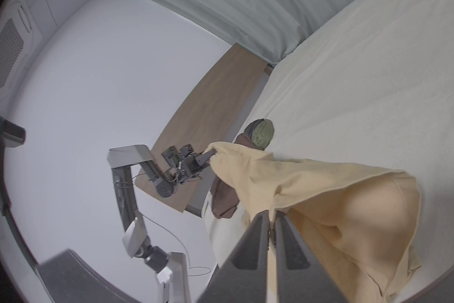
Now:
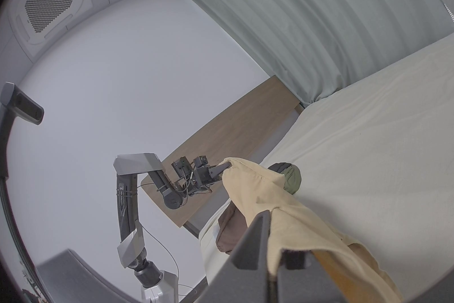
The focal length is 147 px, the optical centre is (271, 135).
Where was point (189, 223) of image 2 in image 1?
[189, 206]
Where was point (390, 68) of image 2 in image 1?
[347, 8]
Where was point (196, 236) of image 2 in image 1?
[199, 216]
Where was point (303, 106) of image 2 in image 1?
[272, 66]
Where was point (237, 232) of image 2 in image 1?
[227, 195]
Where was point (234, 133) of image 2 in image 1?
[209, 108]
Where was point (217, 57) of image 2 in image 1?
[174, 40]
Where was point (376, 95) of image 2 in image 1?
[334, 34]
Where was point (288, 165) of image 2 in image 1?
[260, 120]
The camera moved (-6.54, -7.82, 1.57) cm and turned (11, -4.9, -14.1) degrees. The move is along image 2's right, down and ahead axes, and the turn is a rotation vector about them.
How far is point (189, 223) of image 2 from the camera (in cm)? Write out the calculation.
In image 1: (189, 206)
Lens distortion: too large to triangulate
Estimated depth ≈ 81.0 cm
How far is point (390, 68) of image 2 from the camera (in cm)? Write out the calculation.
In image 1: (347, 8)
Lens distortion: too large to triangulate
Estimated depth ≈ 70.5 cm
